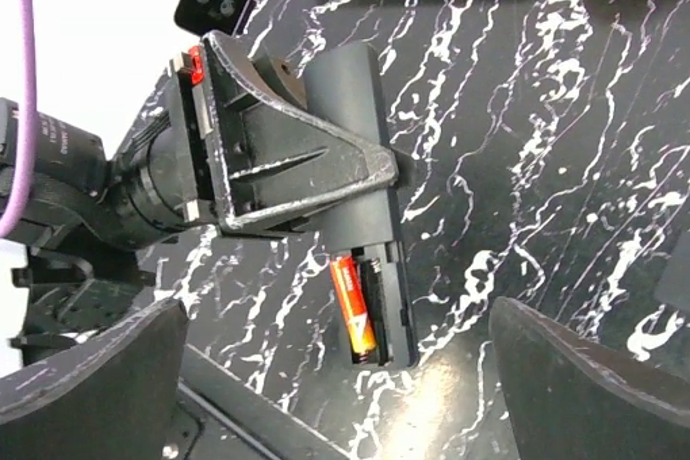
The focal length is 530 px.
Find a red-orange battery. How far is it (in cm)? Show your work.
Pixel: (363, 341)
Edges: (340, 257), (367, 356)
Span in pixels = sqrt((367 - 340)^2 + (356 - 257)^2) = 103 px
Real span: about 4.6 cm
Depth = focal length * real span / span in pixels = 530 * 4.6 / 103 = 23.7 cm
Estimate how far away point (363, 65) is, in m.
0.240
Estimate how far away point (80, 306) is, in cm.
33.0
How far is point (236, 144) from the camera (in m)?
0.256
